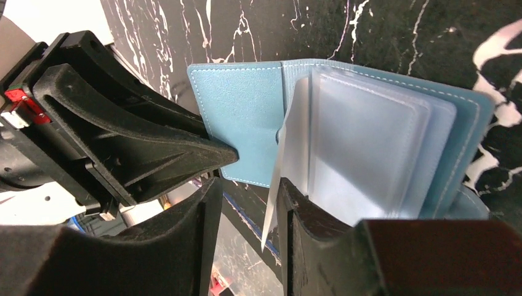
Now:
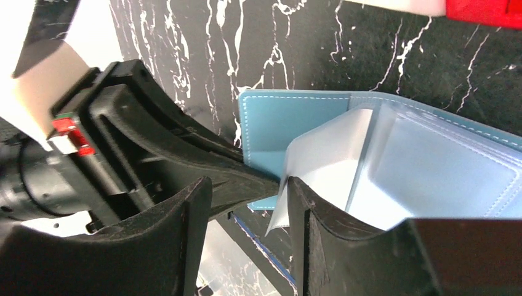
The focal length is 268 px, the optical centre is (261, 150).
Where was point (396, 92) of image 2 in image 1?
[349, 60]
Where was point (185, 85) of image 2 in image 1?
[168, 59]
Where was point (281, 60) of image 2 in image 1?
[247, 30]
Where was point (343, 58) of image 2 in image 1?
[302, 25]
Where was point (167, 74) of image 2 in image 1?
[151, 48]
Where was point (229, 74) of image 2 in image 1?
[204, 46]
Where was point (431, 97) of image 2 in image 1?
[382, 64]
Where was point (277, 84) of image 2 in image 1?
[246, 55]
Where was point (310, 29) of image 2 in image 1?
out of view
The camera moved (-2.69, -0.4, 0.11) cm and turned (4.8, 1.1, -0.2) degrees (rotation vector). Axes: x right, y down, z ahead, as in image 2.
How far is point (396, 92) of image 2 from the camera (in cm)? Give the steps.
Same point in image 1: (349, 60)
Lens distortion: small
Without the rotation = (349, 60) rotated by (-4.8, -1.1, 0.2) degrees = (342, 85)
Parallax in x = 342 - 396 = -54 px
Pixels from centre = 342 - 261 = 81 px
Depth = (focal length * move right - pixels from centre * move ahead) / parallax = (268 * (-2.69) - 81 * 0.11) / (-54) = (-720.92 - 8.91) / (-54) = -729.83 / (-54) = 13.5 cm
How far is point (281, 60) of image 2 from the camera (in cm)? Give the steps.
Same point in image 1: (247, 30)
Lens distortion: small
Without the rotation = (247, 30) rotated by (-4.8, -1.1, 0.2) degrees = (243, 56)
Parallax in x = 243 - 281 = -38 px
Pixels from centre = 243 - 261 = -18 px
Depth = (focal length * move right - pixels from centre * move ahead) / parallax = (268 * (-2.69) - (-18) * 0.11) / (-38) = (-720.92 - (-1.98)) / (-38) = -718.94 / (-38) = 18.9 cm
